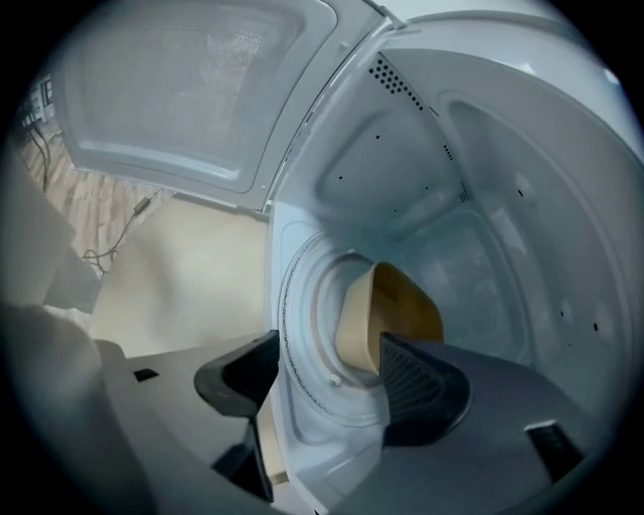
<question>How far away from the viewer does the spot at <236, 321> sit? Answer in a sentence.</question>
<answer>That's 144 mm.</answer>
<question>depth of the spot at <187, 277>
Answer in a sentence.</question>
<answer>It's about 132 mm away.</answer>
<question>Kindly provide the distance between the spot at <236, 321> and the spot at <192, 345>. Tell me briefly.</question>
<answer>Looks like 53 mm.</answer>
